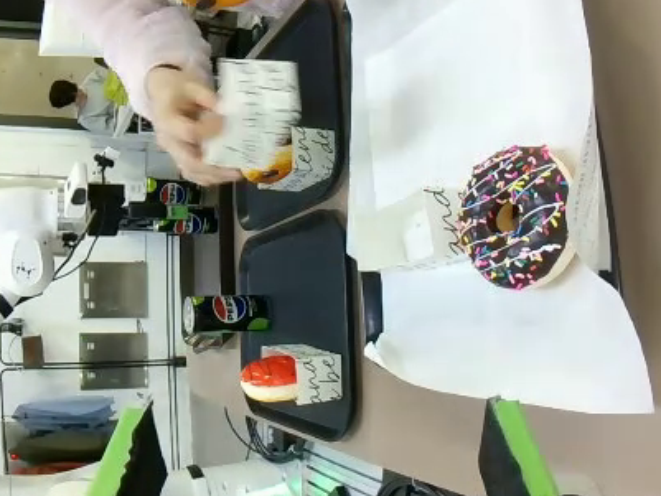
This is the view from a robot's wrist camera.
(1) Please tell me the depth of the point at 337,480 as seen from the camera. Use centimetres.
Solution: 86.4cm
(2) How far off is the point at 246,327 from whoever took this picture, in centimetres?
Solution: 74.7cm
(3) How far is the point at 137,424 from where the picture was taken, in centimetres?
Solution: 12.3cm
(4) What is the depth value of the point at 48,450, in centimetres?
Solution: 321.8cm
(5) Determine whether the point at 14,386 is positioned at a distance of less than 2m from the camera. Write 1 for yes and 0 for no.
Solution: 0
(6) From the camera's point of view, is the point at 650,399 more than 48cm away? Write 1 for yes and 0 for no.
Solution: 0
